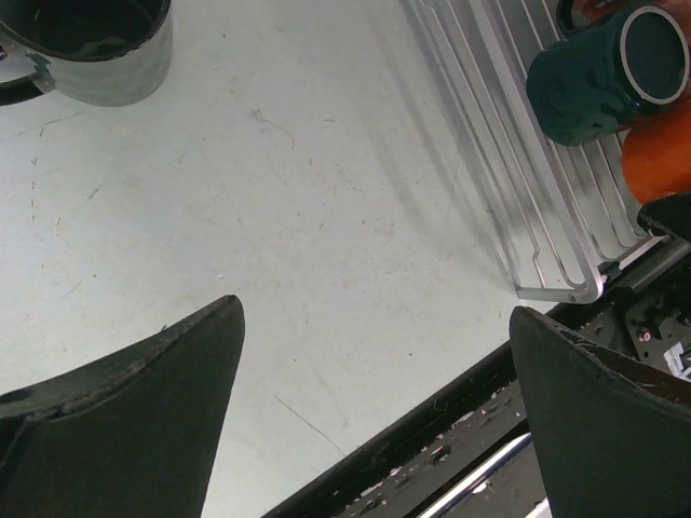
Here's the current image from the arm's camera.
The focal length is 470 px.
1. How far does the camera sit from the spot at (149, 264)? Give it in centimeters.
32.8
2. I want to know how far the spot at (191, 472) is from the camera. Give it in centimeters.
11.3
3. From the camera, how far is the spot at (517, 401)? Give it in centimeters.
41.8
4. camera to the spot at (619, 71) distance pls
Give it in centimeters.
30.0
5. What's the spatial distance between the spot at (669, 341) and the spot at (517, 401)? Give it in centimeters.
20.3
6. What depth does the camera see the spot at (628, 332) at? Give it in centimeters.
45.4
